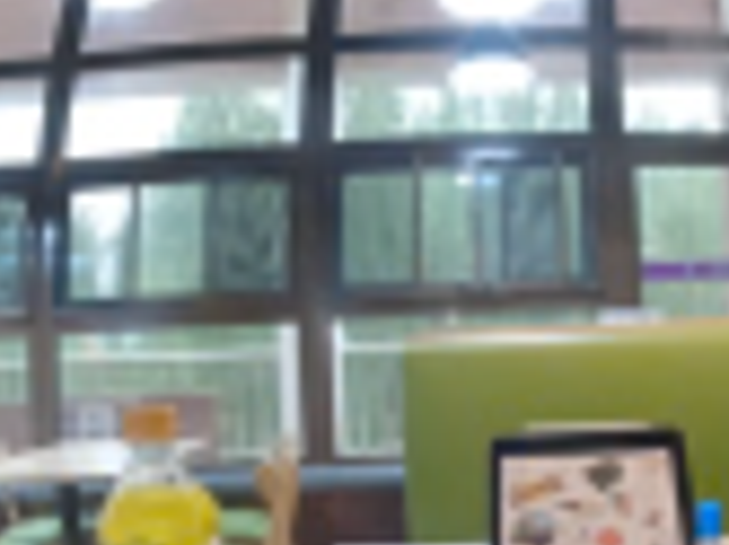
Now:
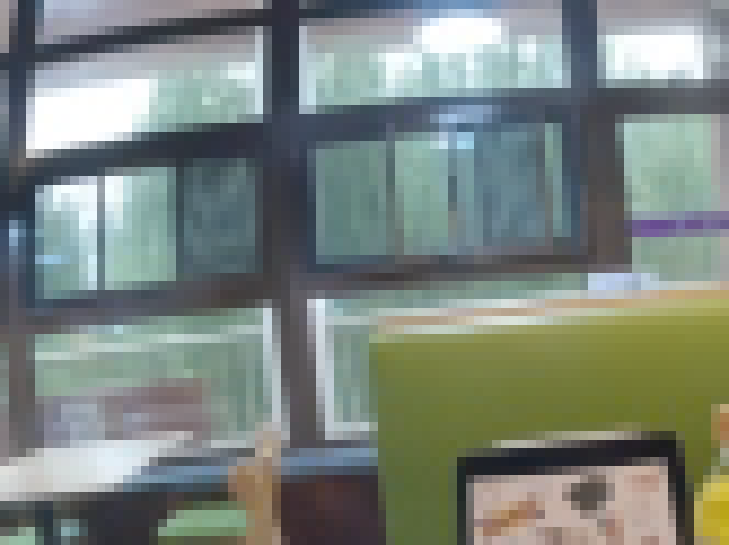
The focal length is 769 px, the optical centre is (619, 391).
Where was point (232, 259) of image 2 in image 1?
[259, 276]
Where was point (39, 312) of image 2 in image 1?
[68, 311]
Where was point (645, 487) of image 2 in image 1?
[652, 471]
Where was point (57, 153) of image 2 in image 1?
[93, 160]
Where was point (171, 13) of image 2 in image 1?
[211, 33]
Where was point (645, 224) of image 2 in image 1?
[655, 267]
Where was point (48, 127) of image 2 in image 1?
[86, 134]
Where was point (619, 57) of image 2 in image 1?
[638, 107]
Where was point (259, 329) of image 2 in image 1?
[277, 349]
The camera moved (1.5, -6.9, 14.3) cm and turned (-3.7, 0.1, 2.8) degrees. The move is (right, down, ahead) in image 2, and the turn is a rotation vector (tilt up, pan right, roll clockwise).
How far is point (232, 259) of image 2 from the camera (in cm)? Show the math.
Same point in image 1: (259, 276)
Lens distortion: too large to triangulate
Depth by eye ~ 296.1 cm
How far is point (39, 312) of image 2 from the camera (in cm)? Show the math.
Same point in image 1: (68, 311)
Lens distortion: too large to triangulate
Depth by eye ~ 269.4 cm
